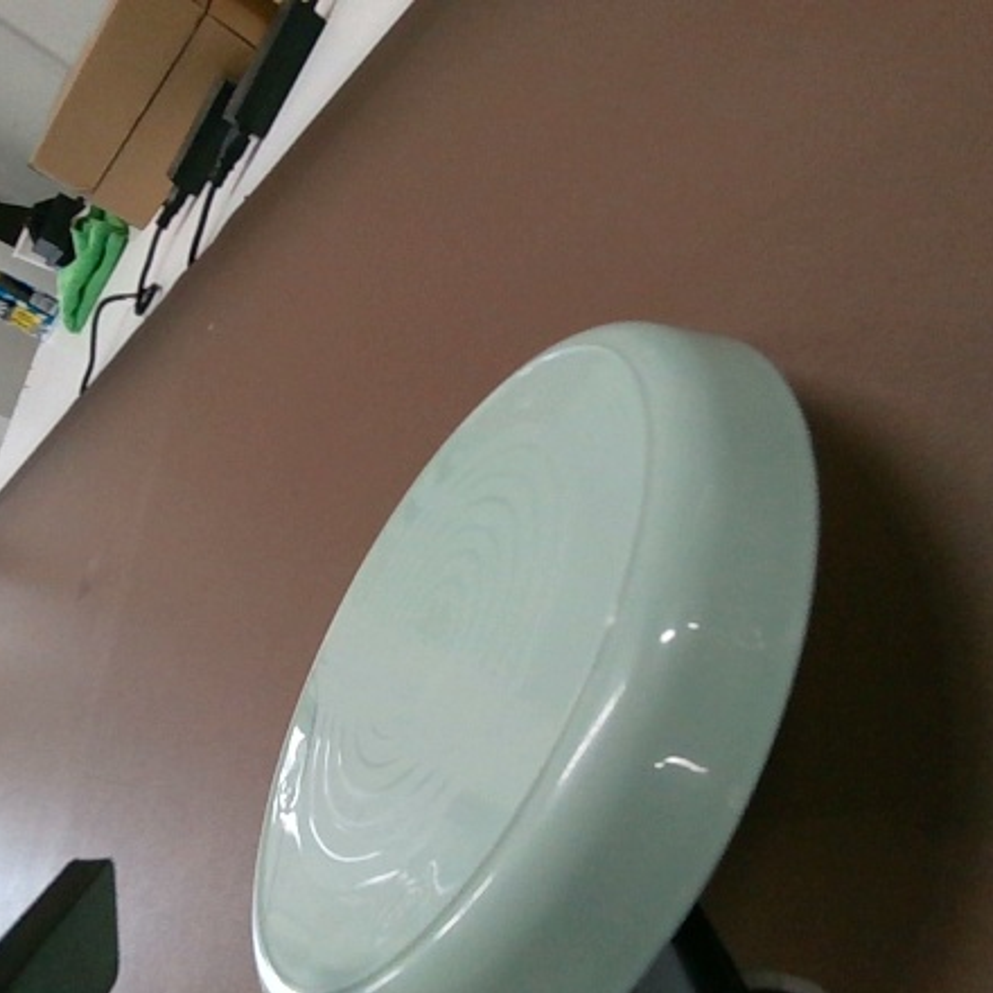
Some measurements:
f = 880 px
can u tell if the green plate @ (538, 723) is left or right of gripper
Easy: right.

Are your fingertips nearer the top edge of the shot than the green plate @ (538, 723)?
No.

